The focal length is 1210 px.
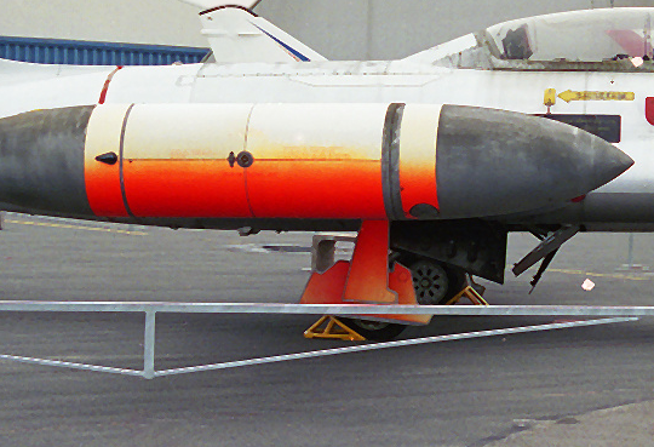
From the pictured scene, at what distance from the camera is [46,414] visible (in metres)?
7.58

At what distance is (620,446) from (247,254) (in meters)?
13.0

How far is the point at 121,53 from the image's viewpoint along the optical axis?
189ft

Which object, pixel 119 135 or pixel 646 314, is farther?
pixel 119 135

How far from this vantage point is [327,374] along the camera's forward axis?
352 inches

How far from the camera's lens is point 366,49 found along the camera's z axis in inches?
1682

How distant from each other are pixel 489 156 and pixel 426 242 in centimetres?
243

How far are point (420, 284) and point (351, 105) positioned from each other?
3.19m

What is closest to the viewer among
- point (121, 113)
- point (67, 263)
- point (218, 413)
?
point (218, 413)

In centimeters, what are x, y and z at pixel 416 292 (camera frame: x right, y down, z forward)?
(85, 65, 1142)

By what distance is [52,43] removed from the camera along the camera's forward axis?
5502cm

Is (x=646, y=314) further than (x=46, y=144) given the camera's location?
No

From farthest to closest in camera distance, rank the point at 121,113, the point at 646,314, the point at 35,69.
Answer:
the point at 35,69 > the point at 121,113 > the point at 646,314

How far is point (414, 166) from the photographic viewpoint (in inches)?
332

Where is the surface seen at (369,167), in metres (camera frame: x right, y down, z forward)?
(0.31, -0.39, 8.50)

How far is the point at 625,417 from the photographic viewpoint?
7.49 meters

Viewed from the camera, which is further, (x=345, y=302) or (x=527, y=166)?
(x=345, y=302)

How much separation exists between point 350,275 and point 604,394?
2.46 m

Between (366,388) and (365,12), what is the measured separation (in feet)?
117

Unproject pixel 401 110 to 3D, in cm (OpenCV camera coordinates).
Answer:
(54, -81, 866)

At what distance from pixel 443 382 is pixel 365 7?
3552 centimetres

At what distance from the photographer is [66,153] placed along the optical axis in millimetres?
9074

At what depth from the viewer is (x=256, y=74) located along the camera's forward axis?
10802mm
